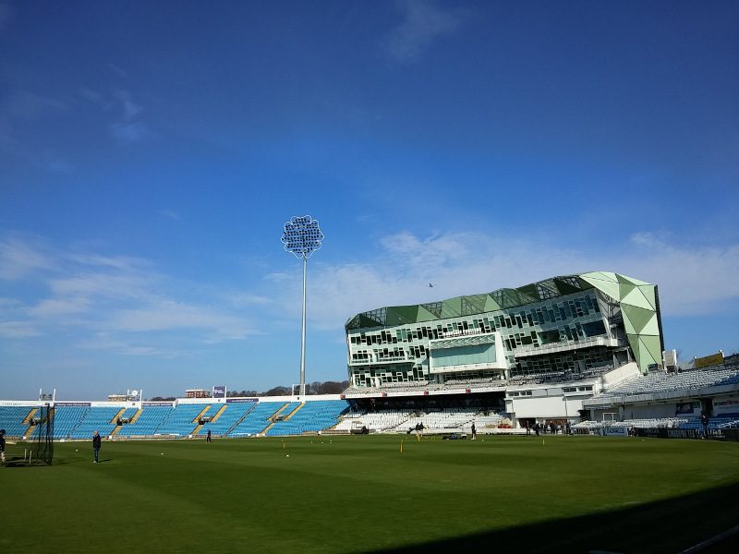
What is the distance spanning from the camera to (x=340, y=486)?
18.6 m

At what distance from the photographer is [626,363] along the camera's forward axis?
7925 cm

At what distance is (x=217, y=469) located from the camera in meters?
26.7

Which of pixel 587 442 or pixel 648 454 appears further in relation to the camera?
pixel 587 442

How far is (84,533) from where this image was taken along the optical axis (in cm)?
1130

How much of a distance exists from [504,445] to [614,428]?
2332 centimetres

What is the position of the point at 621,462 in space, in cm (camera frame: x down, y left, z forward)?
(834, -1134, 2445)

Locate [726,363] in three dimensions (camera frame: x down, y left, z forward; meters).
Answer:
(9.98, -41.27, 62.75)

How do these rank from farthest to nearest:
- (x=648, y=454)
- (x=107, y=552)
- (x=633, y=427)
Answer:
(x=633, y=427) → (x=648, y=454) → (x=107, y=552)

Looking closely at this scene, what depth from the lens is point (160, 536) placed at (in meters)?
10.8

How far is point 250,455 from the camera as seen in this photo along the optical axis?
37.8 metres

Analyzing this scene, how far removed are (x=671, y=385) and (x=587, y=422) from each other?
12.3 metres

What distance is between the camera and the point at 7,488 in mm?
19125

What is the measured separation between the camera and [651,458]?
1024 inches

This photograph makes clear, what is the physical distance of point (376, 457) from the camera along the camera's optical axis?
3278cm

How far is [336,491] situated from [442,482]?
3.80m

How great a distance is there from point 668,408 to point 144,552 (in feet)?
209

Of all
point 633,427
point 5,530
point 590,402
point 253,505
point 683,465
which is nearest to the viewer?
point 5,530

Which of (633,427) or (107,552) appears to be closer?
(107,552)

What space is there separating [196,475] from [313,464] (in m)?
6.47

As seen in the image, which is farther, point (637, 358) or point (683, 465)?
point (637, 358)

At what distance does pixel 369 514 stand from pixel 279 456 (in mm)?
24752

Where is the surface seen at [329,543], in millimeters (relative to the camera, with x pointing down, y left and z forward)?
(4840, 730, 9859)
